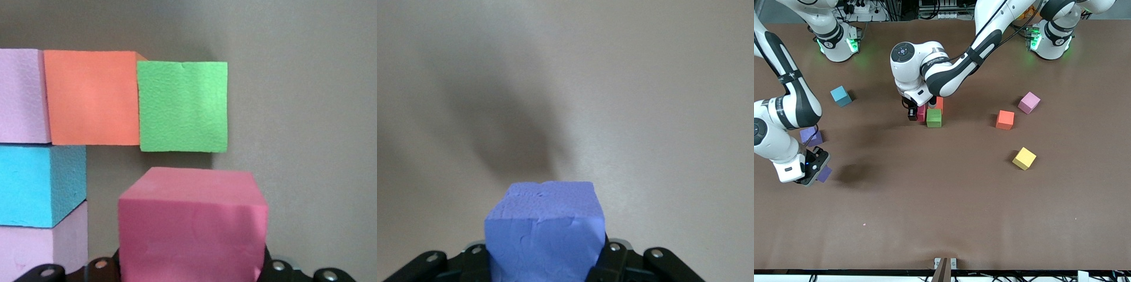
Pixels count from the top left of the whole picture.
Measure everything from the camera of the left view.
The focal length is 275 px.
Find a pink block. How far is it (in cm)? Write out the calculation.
Pixel: (13, 97)
Endpoints: (18, 49), (18, 143)
Size in the image = 143 − 49 = 94 px
Physical size ≈ 5.9 cm
Depth = focal length × physical size / size in the image = 275 × 5.9 / 94 = 17.3 cm
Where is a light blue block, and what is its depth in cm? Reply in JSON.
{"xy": [31, 184], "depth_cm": 18.5}
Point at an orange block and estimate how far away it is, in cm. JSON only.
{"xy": [93, 98], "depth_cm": 17.7}
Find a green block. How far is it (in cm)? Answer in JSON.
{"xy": [182, 106], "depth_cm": 18.1}
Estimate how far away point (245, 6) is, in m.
0.23
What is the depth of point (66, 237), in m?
0.21
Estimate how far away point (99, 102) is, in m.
0.18
